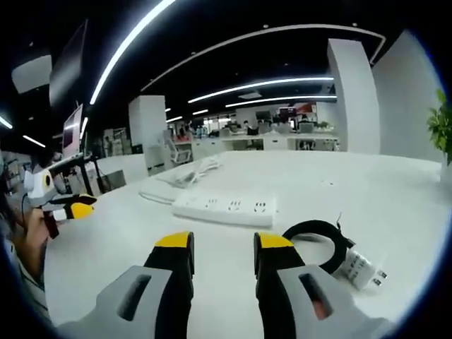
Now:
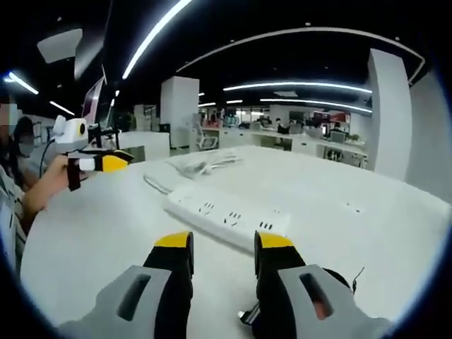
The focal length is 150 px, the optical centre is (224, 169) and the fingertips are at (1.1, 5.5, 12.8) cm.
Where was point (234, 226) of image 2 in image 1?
[237, 210]
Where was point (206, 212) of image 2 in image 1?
[212, 206]
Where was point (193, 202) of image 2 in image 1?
[199, 201]
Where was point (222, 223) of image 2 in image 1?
[227, 211]
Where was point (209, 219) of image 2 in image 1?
[215, 211]
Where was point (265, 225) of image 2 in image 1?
[260, 204]
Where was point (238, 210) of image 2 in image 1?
[237, 199]
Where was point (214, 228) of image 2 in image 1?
[221, 216]
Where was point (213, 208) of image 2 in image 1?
[217, 202]
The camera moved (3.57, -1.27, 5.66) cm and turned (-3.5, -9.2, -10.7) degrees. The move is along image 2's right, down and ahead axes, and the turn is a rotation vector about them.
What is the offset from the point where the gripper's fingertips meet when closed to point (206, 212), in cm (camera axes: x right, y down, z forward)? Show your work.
In image 1: (212, 206)
Lens distortion: small
Without the rotation = (212, 206) rotated by (3.5, 9.2, 10.7) degrees = (230, 196)
Parallax in x = 230 − 206 = 24 px
Pixels from centre = 230 − 224 = 6 px
Depth = (focal length × move right − pixels from centre × move ahead) ÷ parallax = (150 × 3.57 − 6 × 5.66) ÷ 24 = (535.5 − 33.96) ÷ 24 = 501.54 ÷ 24 = 20.9 cm
Right of the camera ≈ -2.6 cm
Down from the camera ≈ 6.2 cm
Offset = (right, down, depth) − fingertips = (-2.6, 6.2, 20.9) − (1.1, 5.5, 12.8) = (-3.7, 0.7, 8.1) cm
Between the fingers? no
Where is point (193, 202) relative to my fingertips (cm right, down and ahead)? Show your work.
In image 1: (199, 201)
Lens distortion: small
Without the rotation = (199, 201) rotated by (3.5, 9.2, 10.7) degrees = (219, 188)
Parallax in x = 219 − 193 = 26 px
Pixels from centre = 219 − 224 = -5 px
Depth = (focal length × move right − pixels from centre × move ahead) ÷ parallax = (150 × 3.57 − (-5) × 5.66) ÷ 26 = (535.5 − (-28.3)) ÷ 26 = 563.8 ÷ 26 = 21.7 cm
Right of the camera ≈ -4.6 cm
Down from the camera ≈ 4.9 cm
Offset = (right, down, depth) − fingertips = (-4.6, 4.9, 21.7) − (1.1, 5.5, 12.8) = (-5.7, -0.6, 8.9) cm
Between the fingers? no
